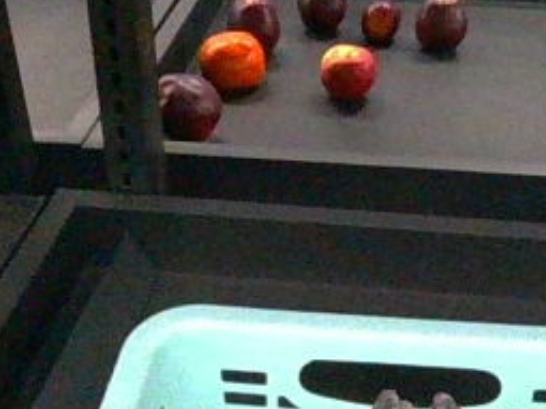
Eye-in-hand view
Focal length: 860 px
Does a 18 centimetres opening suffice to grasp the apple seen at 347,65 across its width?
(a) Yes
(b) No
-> a
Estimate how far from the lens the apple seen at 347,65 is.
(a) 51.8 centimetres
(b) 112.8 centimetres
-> b
